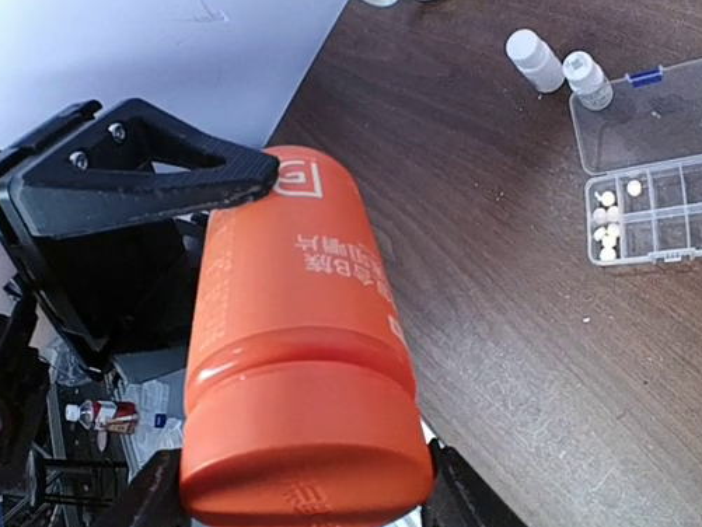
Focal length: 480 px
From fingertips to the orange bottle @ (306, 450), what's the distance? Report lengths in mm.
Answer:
~28 millimetres
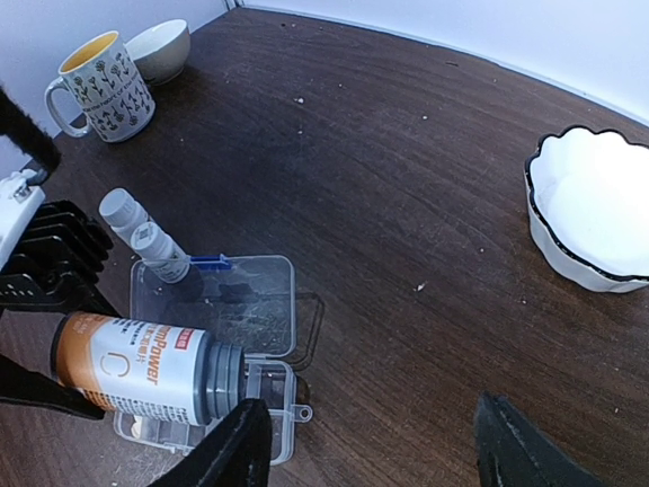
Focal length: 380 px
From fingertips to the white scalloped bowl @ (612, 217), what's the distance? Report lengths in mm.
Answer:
~261 millimetres
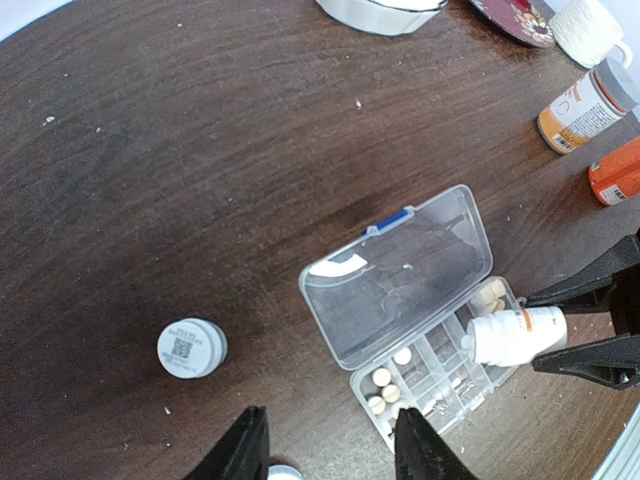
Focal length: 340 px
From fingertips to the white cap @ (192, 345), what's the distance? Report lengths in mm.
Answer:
~75 millimetres
